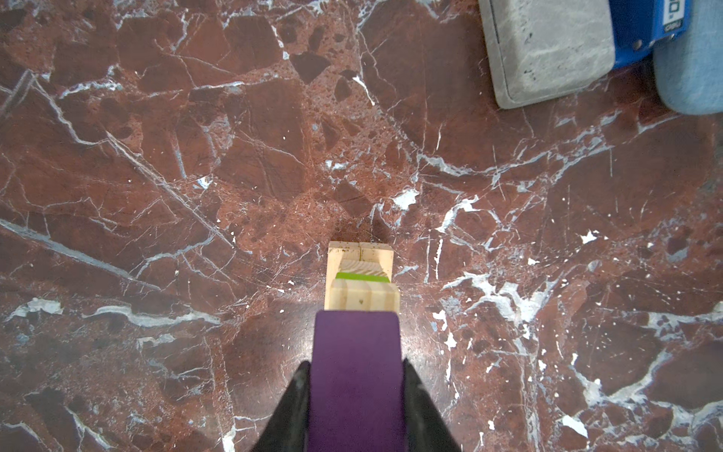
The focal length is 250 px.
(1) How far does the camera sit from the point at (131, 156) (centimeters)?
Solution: 22.0 centimeters.
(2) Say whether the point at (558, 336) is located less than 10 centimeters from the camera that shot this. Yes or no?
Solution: No.
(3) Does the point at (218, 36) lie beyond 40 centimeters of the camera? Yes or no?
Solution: No.
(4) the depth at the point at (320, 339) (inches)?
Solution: 3.4 inches.
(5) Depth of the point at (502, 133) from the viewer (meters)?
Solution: 0.211 meters.
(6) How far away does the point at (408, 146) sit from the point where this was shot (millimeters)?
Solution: 214 millimeters.
